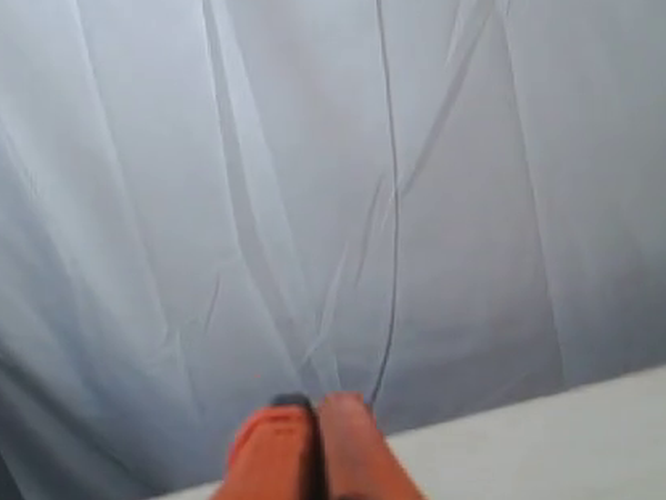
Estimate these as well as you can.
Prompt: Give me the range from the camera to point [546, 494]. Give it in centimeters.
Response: 59.1 centimeters

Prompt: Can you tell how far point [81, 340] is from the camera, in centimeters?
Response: 83.3 centimeters

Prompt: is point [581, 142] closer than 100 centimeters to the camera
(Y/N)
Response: Y

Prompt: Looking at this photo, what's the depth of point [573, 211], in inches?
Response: 33.3 inches

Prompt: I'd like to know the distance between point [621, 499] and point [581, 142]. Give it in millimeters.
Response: 392 millimeters

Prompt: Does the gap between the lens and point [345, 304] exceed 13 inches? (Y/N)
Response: Y

